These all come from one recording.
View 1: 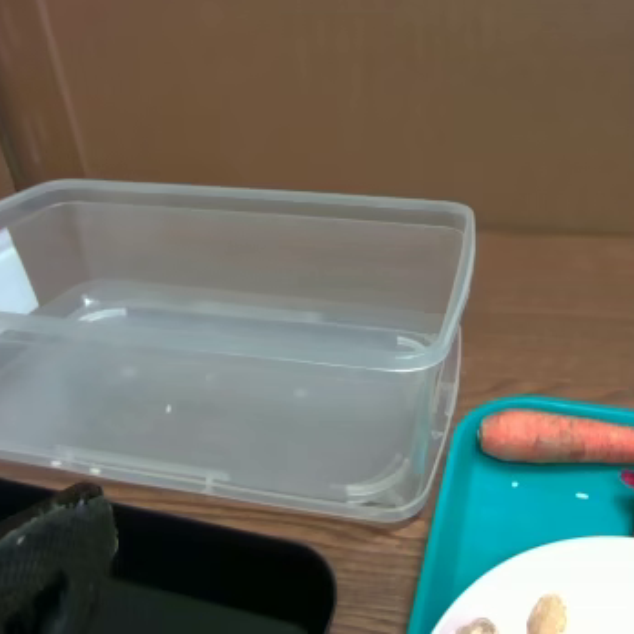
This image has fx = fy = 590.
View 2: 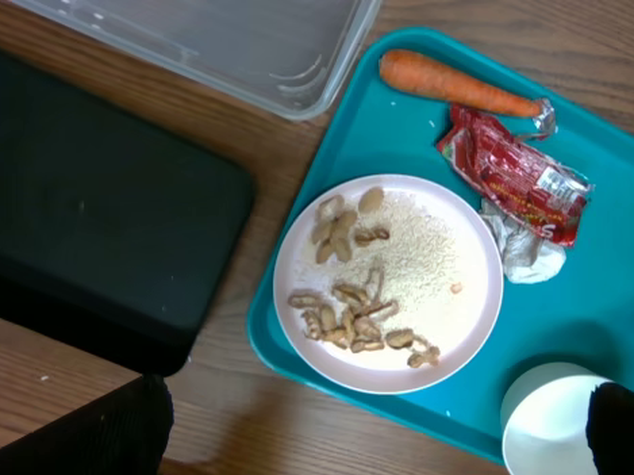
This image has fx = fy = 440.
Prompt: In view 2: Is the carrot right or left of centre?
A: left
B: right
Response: B

